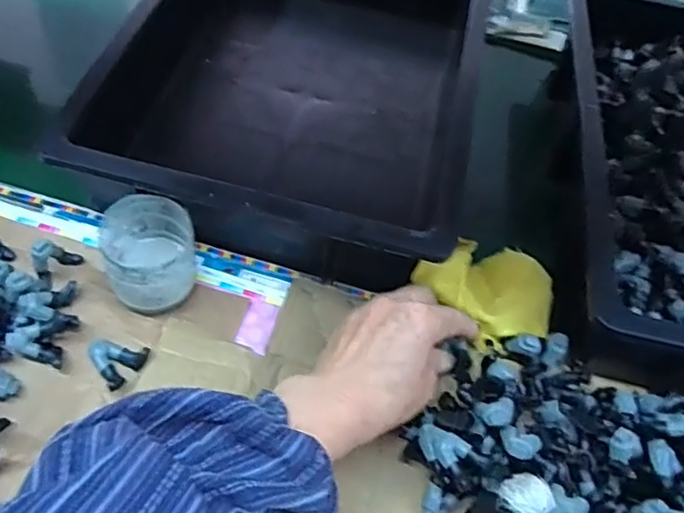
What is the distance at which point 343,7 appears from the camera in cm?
72.7

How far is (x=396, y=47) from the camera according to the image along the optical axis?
2.267 ft

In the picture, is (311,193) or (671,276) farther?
(311,193)

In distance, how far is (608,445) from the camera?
418mm

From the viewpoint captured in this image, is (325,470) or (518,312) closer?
(325,470)

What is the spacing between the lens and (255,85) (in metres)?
0.630

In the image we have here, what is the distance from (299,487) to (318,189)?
0.315 meters

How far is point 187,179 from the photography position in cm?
44.8

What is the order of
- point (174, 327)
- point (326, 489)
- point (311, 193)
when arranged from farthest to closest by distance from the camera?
point (311, 193) → point (174, 327) → point (326, 489)

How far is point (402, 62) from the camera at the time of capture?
677 mm

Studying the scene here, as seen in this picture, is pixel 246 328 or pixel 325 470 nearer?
pixel 325 470

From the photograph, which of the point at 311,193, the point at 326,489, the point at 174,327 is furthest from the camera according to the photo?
the point at 311,193

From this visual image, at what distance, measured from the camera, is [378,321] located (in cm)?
40.0

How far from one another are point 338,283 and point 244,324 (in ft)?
0.283

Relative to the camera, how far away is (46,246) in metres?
0.445

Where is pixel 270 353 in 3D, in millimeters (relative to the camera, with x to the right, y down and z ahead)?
(-53, 70, 446)

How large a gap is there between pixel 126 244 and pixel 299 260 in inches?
5.53

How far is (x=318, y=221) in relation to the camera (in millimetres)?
423

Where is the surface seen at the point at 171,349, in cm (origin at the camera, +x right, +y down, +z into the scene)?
(-12.4, 6.6, 44.1)

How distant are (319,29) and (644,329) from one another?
0.473m

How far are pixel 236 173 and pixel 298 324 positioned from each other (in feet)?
0.528

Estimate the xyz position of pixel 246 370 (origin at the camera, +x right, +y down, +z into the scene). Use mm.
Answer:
(-68, 80, 435)

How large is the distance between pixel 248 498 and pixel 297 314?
20.0 centimetres
